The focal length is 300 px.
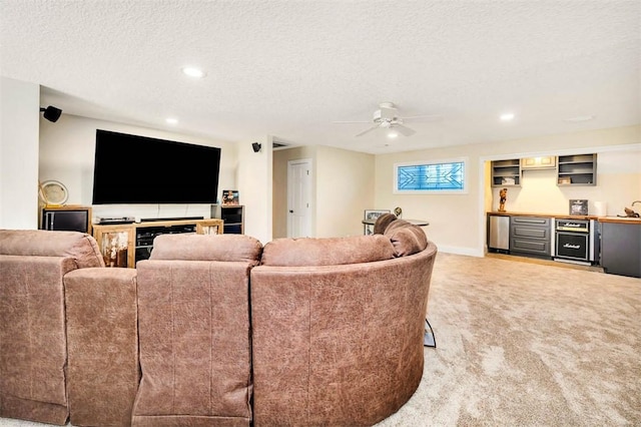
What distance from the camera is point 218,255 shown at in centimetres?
138

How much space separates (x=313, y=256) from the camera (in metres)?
1.37

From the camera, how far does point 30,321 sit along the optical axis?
4.66 feet

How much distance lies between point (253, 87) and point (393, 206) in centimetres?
505

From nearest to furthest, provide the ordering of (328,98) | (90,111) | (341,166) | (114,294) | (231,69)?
(114,294) → (231,69) → (328,98) → (90,111) → (341,166)

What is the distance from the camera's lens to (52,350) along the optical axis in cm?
141

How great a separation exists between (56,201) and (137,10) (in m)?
3.28

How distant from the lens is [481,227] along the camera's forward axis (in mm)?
5863

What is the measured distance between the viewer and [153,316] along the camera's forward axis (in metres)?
1.35

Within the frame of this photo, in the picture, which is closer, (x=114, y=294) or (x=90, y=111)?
(x=114, y=294)

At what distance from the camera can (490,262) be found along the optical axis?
537 centimetres

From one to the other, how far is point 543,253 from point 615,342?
3.88m

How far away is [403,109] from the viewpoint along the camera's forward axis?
3738 millimetres

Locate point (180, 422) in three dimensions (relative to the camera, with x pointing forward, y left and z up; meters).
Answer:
(1.36, 0.63, -0.94)

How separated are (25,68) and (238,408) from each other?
10.8ft

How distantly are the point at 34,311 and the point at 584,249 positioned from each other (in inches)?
276

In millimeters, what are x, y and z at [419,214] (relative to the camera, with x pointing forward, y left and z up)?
(6887, -2239, -11)

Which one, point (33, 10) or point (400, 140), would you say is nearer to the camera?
point (33, 10)

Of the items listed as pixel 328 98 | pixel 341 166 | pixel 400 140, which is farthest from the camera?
pixel 341 166

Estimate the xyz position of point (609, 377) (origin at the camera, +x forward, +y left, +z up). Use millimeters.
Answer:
(1880, -1790, -1014)

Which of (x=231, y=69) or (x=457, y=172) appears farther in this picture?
(x=457, y=172)

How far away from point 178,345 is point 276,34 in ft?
6.49

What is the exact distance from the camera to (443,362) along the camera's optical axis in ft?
6.72
